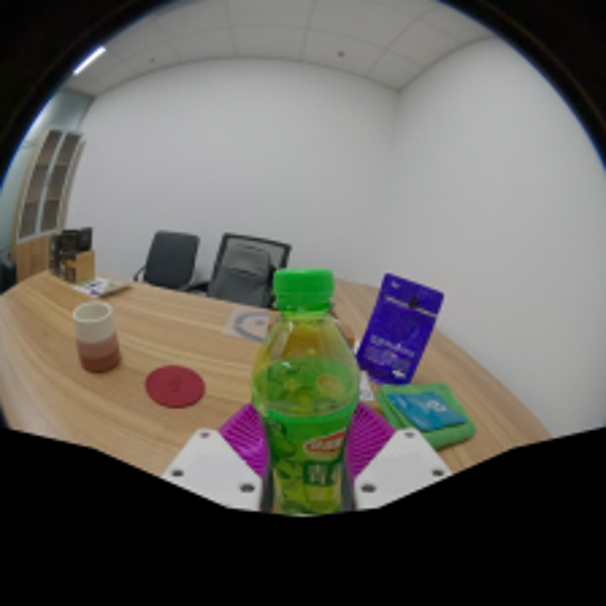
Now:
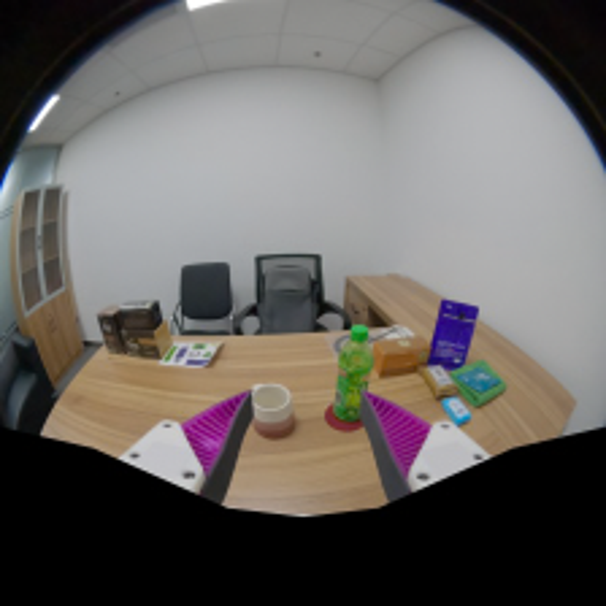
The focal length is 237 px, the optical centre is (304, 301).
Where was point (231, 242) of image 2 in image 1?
[209, 217]
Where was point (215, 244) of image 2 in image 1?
[193, 217]
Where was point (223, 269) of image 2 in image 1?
[192, 241]
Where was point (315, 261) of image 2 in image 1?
[283, 250]
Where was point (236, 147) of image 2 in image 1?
[239, 127]
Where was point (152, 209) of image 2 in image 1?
[148, 172]
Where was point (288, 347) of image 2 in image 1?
[187, 305]
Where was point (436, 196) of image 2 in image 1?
[431, 202]
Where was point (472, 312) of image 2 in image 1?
[432, 302]
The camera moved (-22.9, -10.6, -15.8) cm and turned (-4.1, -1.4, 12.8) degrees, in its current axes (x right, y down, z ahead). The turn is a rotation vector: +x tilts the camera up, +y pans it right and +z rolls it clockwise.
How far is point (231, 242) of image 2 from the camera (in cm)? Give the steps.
Match in image 1: (209, 217)
Lens distortion: too large to triangulate
Depth by eye ~ 166.4 cm
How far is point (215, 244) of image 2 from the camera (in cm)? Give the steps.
Match in image 1: (193, 217)
Lens distortion: too large to triangulate
Depth by eye ~ 165.3 cm
